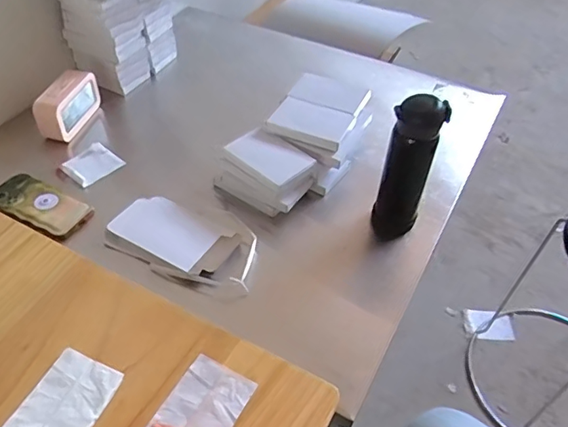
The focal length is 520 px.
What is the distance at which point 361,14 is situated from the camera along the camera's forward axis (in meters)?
1.50

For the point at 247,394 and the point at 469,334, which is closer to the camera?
the point at 247,394

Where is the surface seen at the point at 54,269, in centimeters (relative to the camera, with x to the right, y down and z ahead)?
(-29.9, 7.3, 65.6)

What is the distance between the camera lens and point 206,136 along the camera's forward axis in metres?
1.18

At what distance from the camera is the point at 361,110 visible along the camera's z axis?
3.039 feet

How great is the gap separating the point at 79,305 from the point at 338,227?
1.411 feet

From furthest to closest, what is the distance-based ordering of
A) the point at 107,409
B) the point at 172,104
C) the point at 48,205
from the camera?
the point at 172,104
the point at 48,205
the point at 107,409

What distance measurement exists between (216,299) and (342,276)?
220mm

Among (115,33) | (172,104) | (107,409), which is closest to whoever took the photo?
(107,409)

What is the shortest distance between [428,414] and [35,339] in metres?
0.48

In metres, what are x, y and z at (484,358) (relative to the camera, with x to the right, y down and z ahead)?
(0.461, 0.334, 1.201)

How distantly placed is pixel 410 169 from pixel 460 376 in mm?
631

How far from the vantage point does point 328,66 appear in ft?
4.04

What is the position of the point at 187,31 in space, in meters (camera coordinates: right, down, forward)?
(-0.229, -0.430, 1.236)

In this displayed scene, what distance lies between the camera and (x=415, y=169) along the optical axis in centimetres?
74.5

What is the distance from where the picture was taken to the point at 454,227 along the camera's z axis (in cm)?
147.8

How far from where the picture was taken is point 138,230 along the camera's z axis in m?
0.77

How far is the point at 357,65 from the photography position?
1.20 meters

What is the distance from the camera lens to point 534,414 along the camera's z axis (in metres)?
1.09

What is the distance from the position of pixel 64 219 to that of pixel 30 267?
0.14 metres

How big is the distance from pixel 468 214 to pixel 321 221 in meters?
0.82

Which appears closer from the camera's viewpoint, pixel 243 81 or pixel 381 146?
pixel 381 146

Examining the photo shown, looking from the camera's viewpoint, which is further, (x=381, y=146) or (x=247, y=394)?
(x=381, y=146)
